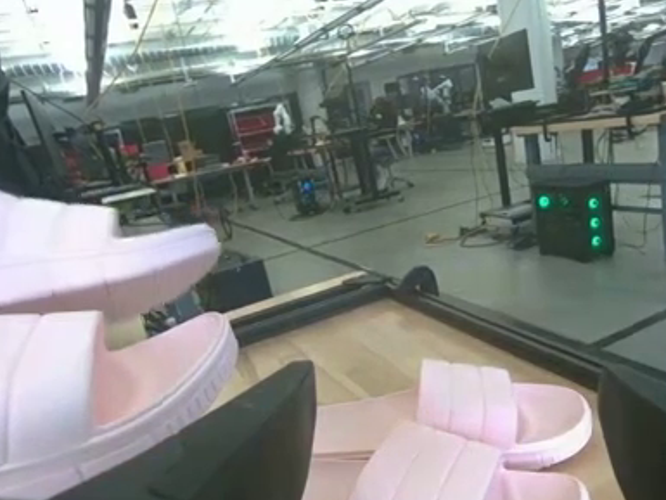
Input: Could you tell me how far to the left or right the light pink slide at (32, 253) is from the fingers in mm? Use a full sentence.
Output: Measured left/right from the fingertips, the light pink slide at (32, 253) sits 196 millimeters to the left.
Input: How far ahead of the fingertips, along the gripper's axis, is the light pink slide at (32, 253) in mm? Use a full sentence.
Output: The gripper's remaining advance to be level with the light pink slide at (32, 253) is 167 millimeters.
